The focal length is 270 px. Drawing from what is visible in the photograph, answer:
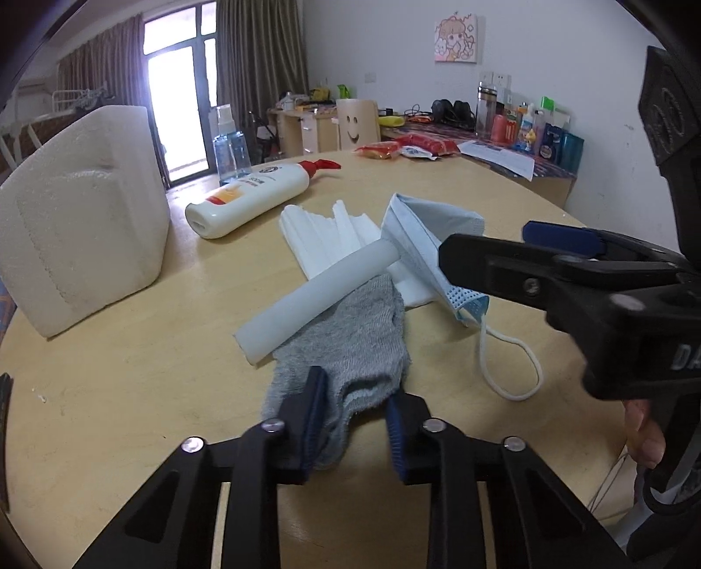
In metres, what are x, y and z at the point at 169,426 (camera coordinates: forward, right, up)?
(0.107, -0.096, -0.064)

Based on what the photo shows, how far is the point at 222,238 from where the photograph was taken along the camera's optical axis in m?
0.23

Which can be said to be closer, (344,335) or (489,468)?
(489,468)

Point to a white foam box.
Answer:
(83,223)

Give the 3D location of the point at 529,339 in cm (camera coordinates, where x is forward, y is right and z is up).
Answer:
(14.7, 11.5, -2.2)

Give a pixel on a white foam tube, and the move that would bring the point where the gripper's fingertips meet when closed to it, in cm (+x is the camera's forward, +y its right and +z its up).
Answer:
(320,298), offset (1.5, -1.7, 3.8)

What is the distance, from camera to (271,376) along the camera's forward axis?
13.3 cm

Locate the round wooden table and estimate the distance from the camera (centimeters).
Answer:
[132,394], 11.6 centimeters

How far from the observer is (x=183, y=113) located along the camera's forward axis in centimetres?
223.6

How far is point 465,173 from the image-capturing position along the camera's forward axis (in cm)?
39.3

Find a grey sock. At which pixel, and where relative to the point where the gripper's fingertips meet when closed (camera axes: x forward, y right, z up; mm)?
[351,346], offset (0, -1, 14)

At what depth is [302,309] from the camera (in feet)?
0.47

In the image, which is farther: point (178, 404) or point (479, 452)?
point (178, 404)

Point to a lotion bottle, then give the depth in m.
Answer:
(254, 197), 0.234 m

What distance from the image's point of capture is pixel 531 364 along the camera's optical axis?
13.3 cm

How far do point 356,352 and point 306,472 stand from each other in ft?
0.23

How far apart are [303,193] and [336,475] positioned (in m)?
0.30

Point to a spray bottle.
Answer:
[230,149]

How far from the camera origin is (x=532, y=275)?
0.206 ft

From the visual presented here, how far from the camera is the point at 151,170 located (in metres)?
0.21

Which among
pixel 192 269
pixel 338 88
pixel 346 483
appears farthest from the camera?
pixel 338 88

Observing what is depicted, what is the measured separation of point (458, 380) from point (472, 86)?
1.39m

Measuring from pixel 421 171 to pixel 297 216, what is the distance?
27.3 cm
